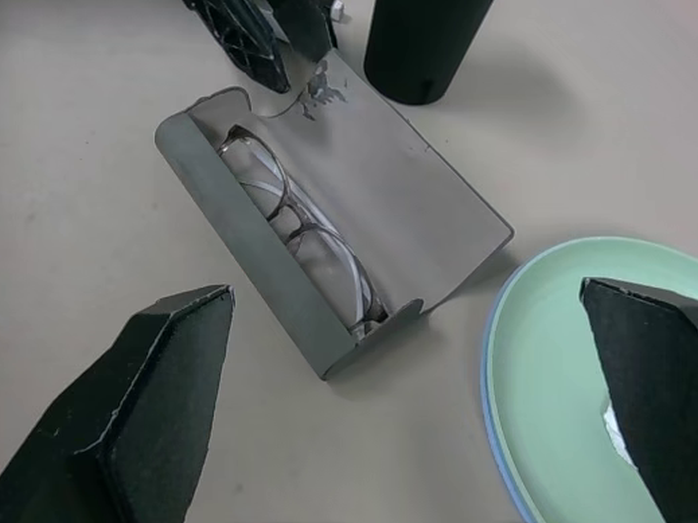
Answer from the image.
the spot at pixel column 62, row 276 camera range	24.4 cm.
viewer distance to the spot at pixel column 385, row 175	28.5 cm.
viewer distance to the grey case at column 326, row 223	27.3 cm.
the spot at pixel column 335, row 356 vs the spot at pixel column 231, row 171 nearer camera	The spot at pixel column 335, row 356.
